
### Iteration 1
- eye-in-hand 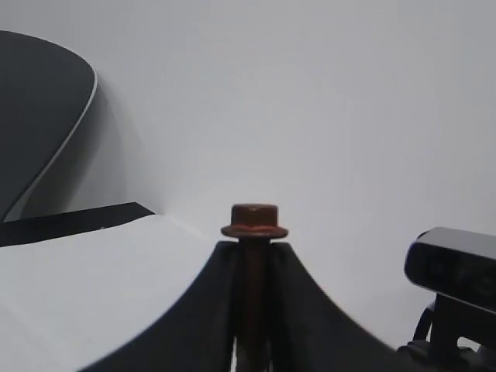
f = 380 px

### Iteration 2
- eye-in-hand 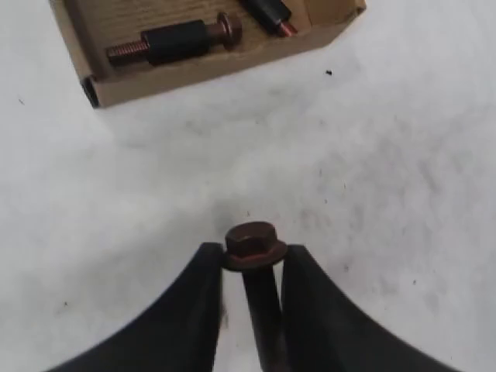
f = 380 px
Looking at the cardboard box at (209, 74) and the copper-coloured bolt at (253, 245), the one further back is the cardboard box.
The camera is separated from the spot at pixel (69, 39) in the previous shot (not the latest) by 885 millimeters.
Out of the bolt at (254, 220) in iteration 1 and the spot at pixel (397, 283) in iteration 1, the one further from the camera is the spot at pixel (397, 283) in iteration 1.
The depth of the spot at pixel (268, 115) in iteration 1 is 655 millimeters.
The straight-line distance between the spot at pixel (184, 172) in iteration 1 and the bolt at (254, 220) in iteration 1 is 665 millimeters.
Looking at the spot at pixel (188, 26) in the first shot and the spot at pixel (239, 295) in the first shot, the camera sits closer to the spot at pixel (239, 295) in the first shot.
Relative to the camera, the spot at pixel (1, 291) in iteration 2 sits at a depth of 174 millimeters.
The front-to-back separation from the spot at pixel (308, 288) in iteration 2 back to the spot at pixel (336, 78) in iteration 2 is 153 millimeters.
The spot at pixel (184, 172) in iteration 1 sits 759 millimeters from the camera.
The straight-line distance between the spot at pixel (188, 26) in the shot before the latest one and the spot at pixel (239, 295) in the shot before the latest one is 695 millimeters.
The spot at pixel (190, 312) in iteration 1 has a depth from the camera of 77 millimeters.
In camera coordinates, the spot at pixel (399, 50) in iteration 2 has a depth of 259 millimeters.
